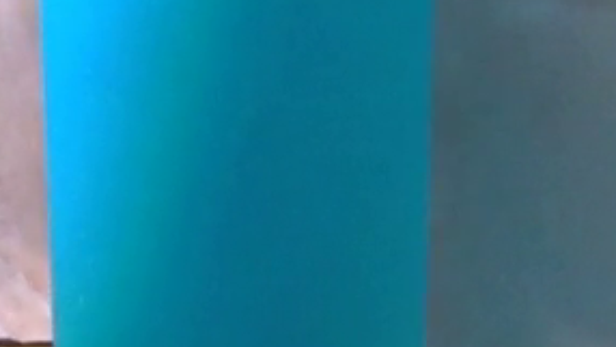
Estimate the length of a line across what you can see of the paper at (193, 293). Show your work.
True size ≈ 2.7 cm
Opposite edges: (52, 293), (425, 293)
Size in the image = 425 - 52 = 373 px
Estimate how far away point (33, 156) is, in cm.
30.0
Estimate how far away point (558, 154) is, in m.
0.12
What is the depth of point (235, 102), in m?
0.05
